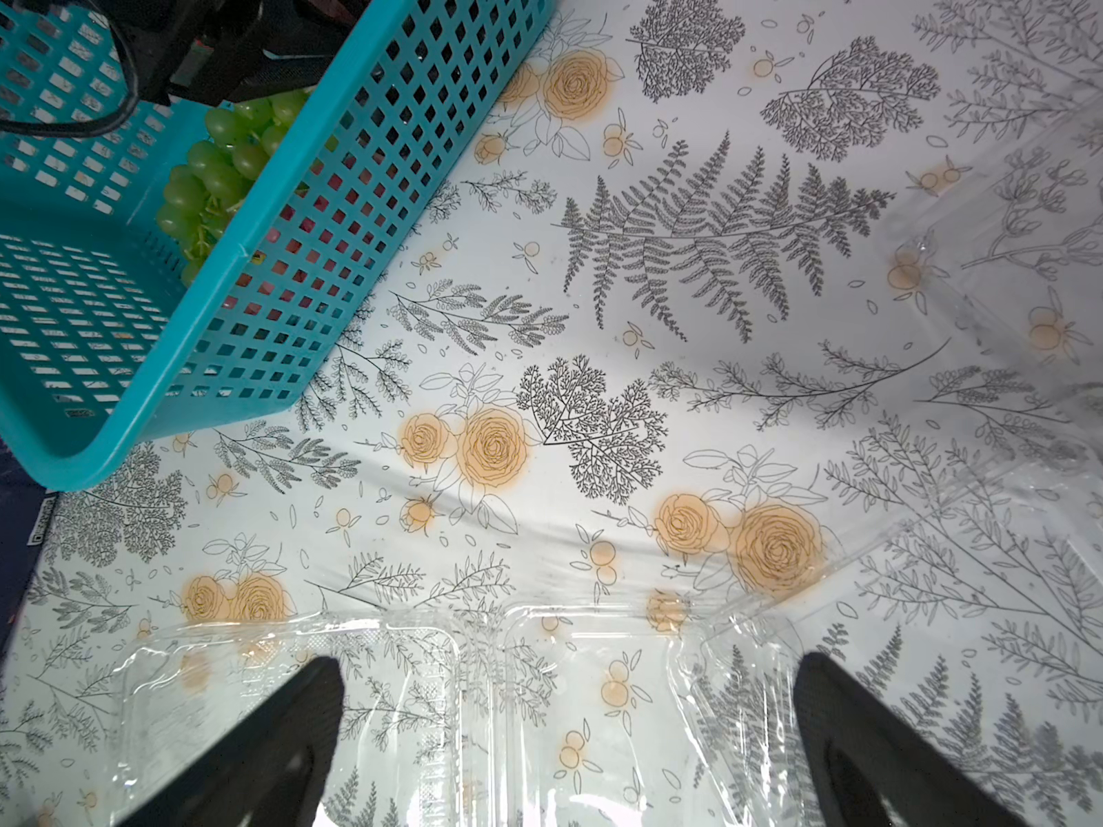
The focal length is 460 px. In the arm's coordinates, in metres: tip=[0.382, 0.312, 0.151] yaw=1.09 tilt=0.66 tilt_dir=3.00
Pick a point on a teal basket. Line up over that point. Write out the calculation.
Teal basket: pixel (89, 357)
Spot straight below the gripper: (633, 573)
Gap right in the picture ≈ -0.265 m
Gap up in the picture ≈ 0.097 m
Picture right, in the arm's axes = (cos(yaw), sin(yaw)) = (cos(1.09), sin(1.09)) = (0.462, 0.887)
Picture up, in the arm's axes = (-sin(yaw), cos(yaw)) = (-0.887, 0.462)
Move = gap right * picture right + gap up * picture up = -0.265 * (0.462, 0.887) + 0.097 * (-0.887, 0.462) = (-0.208, -0.190) m
Target = tip + move = (0.382, 0.312) + (-0.208, -0.190) = (0.174, 0.122) m
Length of the move = sqrt((-0.208)^2 + (-0.190)^2) = 0.282 m
Lined up to begin with (within 0.02 m)? 0.282 >= 0.02, so no
